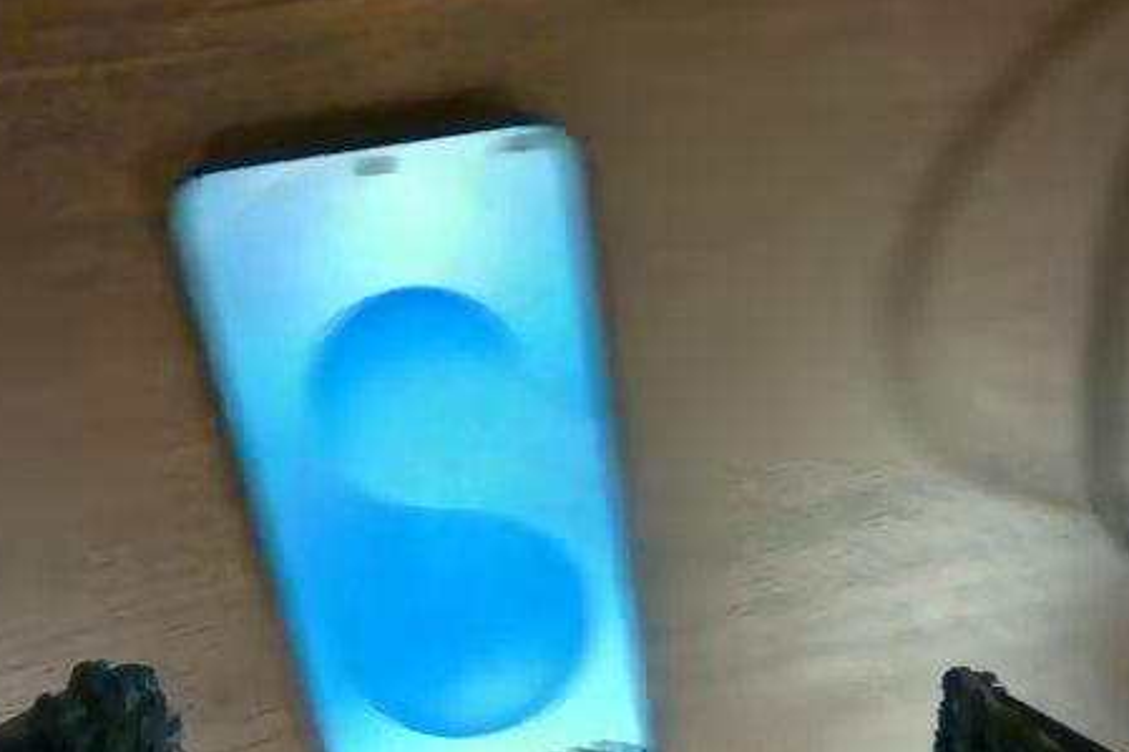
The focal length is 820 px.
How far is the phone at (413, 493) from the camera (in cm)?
16.9
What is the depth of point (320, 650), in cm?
17.6
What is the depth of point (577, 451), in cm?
17.3
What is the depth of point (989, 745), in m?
0.087
